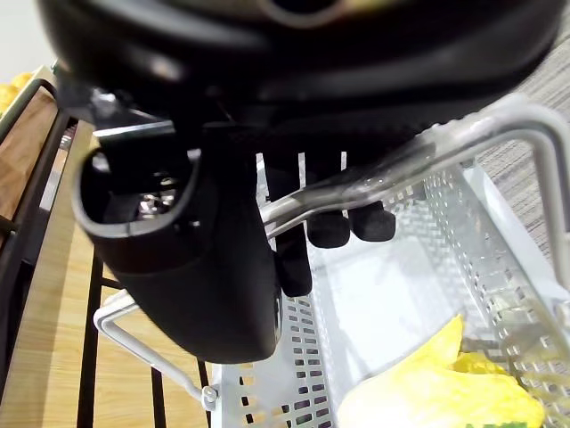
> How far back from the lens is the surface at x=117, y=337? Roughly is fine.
Looking through the camera, the surface at x=117, y=337 is about 180 mm away.
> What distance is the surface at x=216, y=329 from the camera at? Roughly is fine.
The distance between the lens and the surface at x=216, y=329 is 73 mm.
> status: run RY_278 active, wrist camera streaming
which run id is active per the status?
RY_278
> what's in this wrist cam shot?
A black robotic hand is at the white handle of a perforated basket with a yellow item inside, next to a wooden surface with black bars.
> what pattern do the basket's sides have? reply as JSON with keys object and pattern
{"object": "basket", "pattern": "rows of small cut-out holes"}
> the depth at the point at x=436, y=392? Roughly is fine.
Measured from the camera, the point at x=436, y=392 is 245 mm away.
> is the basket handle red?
No, the basket handle is white.
